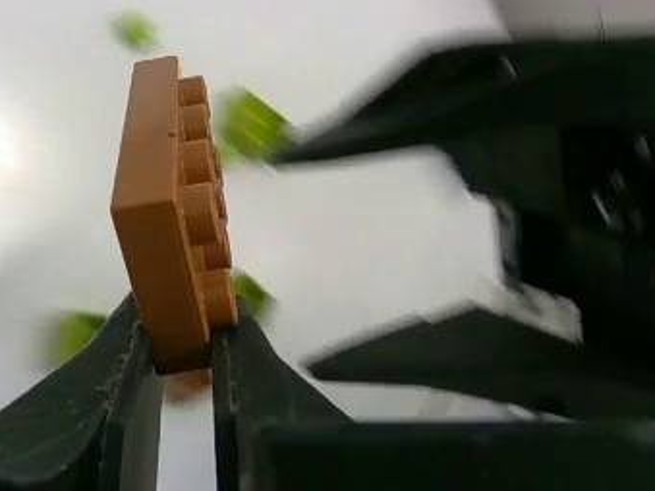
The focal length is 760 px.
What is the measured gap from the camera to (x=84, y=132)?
42.0 centimetres

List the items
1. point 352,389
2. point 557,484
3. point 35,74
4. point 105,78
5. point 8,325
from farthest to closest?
point 352,389 → point 105,78 → point 35,74 → point 8,325 → point 557,484

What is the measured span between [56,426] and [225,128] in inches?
17.35

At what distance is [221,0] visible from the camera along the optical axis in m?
0.525

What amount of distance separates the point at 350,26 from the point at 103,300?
346 millimetres

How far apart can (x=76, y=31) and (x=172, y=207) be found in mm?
363

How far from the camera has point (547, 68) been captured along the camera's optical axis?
0.728ft

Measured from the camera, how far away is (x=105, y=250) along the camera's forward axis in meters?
0.419

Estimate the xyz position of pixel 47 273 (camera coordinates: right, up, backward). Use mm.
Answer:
(-149, -15, -389)

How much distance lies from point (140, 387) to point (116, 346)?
1.8 centimetres

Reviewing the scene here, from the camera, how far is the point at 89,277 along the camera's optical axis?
16.07 inches

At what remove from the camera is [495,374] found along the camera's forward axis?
26.0 centimetres

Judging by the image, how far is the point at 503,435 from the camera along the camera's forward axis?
35mm

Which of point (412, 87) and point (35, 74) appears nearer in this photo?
point (412, 87)

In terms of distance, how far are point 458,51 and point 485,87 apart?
4.0cm

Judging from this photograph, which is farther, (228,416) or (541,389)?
(541,389)

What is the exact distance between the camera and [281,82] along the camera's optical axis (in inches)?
22.05

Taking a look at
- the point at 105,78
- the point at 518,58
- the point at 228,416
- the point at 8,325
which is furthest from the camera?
the point at 105,78

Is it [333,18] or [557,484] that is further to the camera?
[333,18]

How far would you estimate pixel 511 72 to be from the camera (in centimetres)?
23.1

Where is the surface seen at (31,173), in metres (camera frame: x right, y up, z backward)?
(-0.159, 0.039, -0.390)

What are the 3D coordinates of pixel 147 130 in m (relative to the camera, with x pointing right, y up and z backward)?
(-0.031, 0.020, -0.128)
